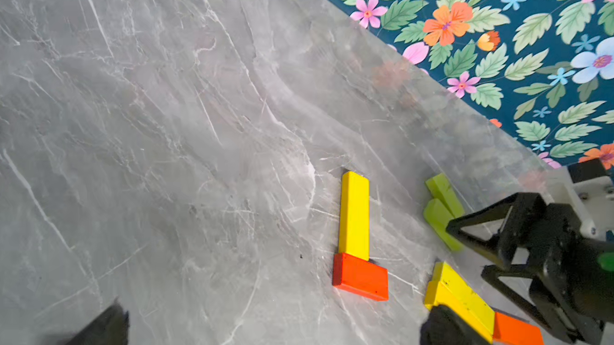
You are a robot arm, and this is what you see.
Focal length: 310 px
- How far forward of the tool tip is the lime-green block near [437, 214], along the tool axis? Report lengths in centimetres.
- Projected onto the approach axis, the distance from the fingertips to the lime-green block near [437, 214] comes to 26 centimeters.
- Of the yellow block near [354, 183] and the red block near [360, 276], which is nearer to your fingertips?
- Relative to the fingertips, the closer of the yellow block near [354, 183] and the red block near [360, 276] is the red block.
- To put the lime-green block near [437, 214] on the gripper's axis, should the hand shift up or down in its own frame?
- To aim directly at the lime-green block near [437, 214], the end effector must shift, in its own frame, down.
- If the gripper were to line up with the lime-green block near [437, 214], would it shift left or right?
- Relative to the end effector, the lime-green block near [437, 214] falls on the right.
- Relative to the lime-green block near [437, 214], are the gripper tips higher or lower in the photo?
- The gripper tips are lower in the photo.
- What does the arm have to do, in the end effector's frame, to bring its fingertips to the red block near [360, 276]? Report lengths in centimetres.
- The hand-frame displacement from the fingertips to the red block near [360, 276] is 7 centimeters right, 15 centimeters down and 15 centimeters forward.
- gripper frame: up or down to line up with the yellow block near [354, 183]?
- In the tool frame, pointing straight at the yellow block near [354, 183] requires the gripper to move down.
